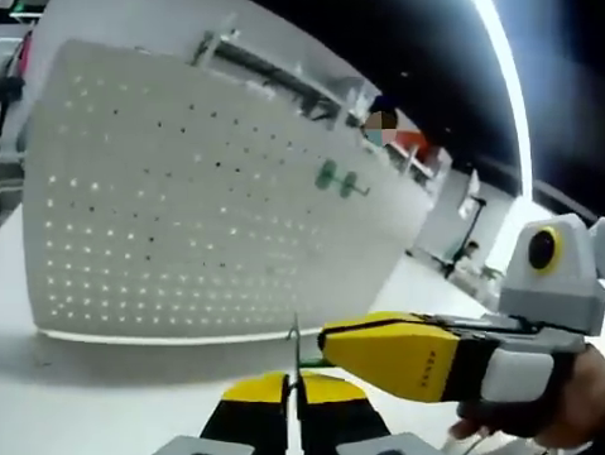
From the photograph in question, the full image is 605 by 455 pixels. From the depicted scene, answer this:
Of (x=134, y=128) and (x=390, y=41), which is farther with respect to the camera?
(x=390, y=41)

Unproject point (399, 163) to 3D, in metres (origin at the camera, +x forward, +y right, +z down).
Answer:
(3.758, 1.451, -0.962)

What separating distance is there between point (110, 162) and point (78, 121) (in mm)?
58

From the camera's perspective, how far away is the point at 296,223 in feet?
1.28

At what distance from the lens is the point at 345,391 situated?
0.08 meters

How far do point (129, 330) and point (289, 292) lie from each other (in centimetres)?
27.1

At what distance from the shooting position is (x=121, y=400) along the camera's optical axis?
0.22m

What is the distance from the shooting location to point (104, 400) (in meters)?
0.21

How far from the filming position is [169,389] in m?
0.28

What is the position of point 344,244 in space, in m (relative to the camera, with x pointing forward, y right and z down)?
(0.478, 0.075, 0.030)

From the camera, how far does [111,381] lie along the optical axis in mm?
237

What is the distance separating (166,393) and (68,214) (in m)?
0.25

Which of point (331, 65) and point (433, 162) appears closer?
point (331, 65)

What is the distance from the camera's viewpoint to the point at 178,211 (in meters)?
0.28

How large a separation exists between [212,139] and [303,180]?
0.458ft

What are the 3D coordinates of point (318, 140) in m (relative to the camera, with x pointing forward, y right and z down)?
(0.349, 0.023, -0.116)

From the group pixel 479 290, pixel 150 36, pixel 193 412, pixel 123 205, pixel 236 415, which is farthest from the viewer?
pixel 479 290

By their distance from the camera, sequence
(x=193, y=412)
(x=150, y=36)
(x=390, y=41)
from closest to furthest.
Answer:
(x=193, y=412) → (x=150, y=36) → (x=390, y=41)

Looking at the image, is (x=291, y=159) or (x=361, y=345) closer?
(x=361, y=345)

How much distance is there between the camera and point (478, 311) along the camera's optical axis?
4.641ft

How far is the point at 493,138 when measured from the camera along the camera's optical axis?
3.27m

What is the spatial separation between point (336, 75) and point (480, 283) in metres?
3.15

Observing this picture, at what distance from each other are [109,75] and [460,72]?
333.3cm
